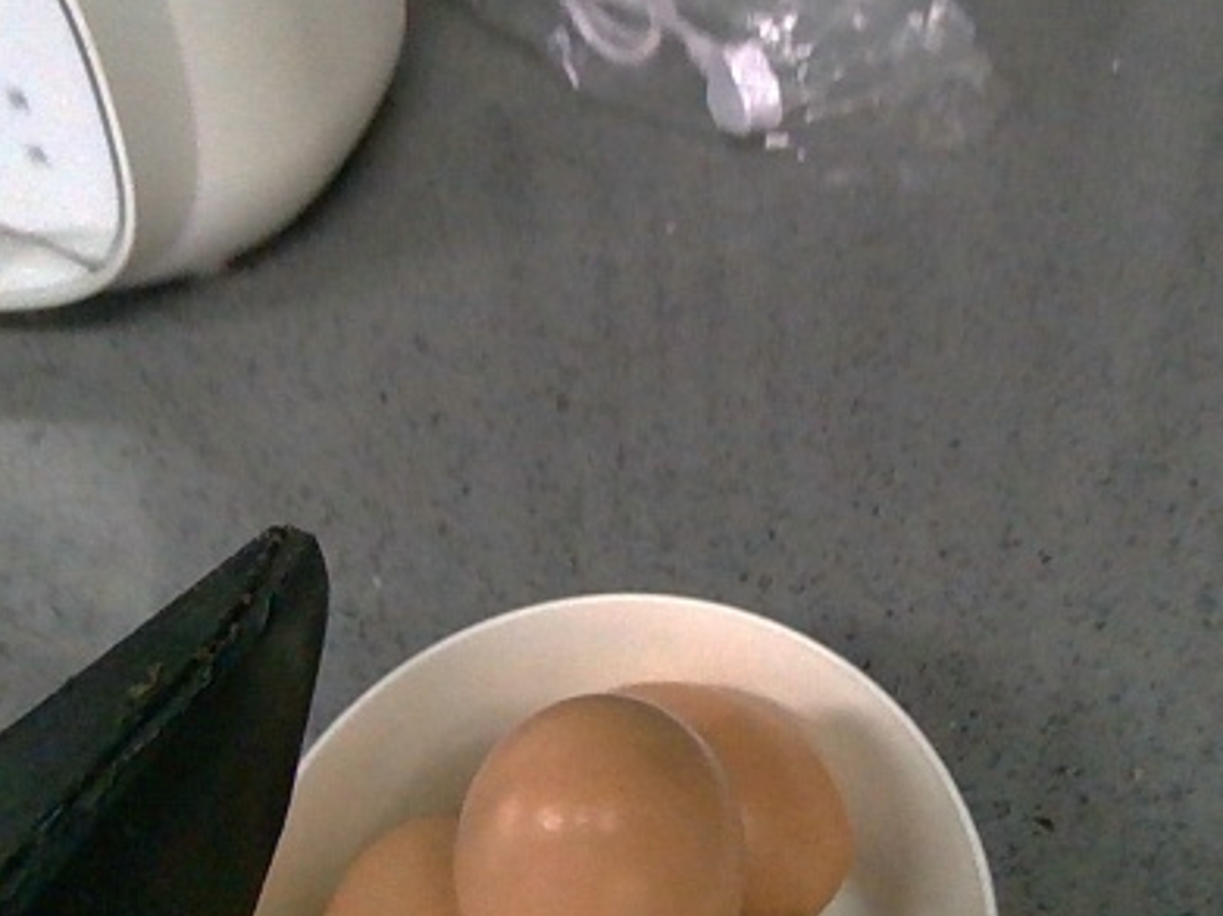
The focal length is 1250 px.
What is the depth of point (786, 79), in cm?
45.1
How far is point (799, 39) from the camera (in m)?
0.447
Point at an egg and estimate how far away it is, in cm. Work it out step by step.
Position in the image: (605, 845)
Edge pixels: (455, 856), (742, 856)
Apparent size = 742 − 455 = 287 px
True size ≈ 4.0 cm
Distance = focal length × true size / apparent size = 1250 × 4.0 / 287 = 17.4 cm
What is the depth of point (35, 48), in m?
0.306
